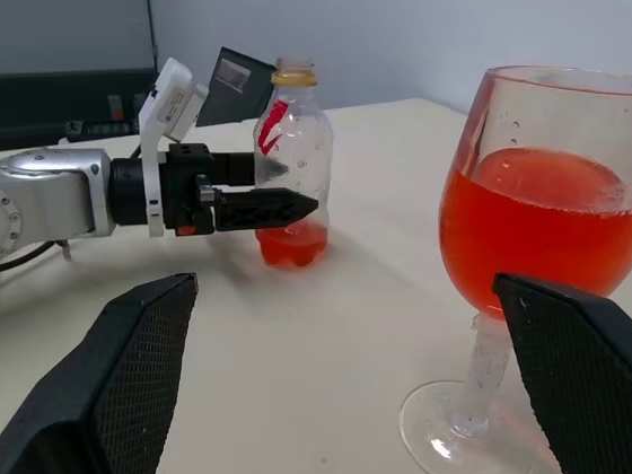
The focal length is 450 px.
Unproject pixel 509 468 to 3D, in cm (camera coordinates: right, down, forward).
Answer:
(9.3, 11.1, 21.1)

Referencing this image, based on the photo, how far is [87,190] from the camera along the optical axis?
0.29 m

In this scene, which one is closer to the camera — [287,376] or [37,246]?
[287,376]

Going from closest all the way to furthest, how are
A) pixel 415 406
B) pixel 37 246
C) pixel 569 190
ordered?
pixel 569 190
pixel 415 406
pixel 37 246

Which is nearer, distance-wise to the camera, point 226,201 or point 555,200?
point 555,200

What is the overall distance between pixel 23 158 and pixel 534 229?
302 mm

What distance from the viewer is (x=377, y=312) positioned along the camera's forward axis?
309mm

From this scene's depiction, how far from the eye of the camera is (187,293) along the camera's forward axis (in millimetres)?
94

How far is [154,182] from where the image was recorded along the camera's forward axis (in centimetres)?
29.7

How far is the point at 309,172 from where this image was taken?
12.70 inches

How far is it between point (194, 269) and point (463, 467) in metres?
0.23

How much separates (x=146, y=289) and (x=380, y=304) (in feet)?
0.81

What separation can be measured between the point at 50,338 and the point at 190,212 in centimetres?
12.0

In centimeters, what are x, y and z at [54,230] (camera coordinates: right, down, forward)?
(-17.4, -0.4, 28.7)

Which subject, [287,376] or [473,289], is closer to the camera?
[473,289]

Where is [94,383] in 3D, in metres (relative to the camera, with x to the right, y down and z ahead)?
(-0.031, 0.020, 0.059)

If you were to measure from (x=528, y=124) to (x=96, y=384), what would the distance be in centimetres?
14.6

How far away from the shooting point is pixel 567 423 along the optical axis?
0.08 meters

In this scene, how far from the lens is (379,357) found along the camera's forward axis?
0.892 ft

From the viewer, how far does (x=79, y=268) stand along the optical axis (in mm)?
333

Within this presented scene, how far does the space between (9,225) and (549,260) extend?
29.3cm

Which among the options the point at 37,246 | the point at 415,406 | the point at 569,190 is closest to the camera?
the point at 569,190

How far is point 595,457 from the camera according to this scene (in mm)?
70
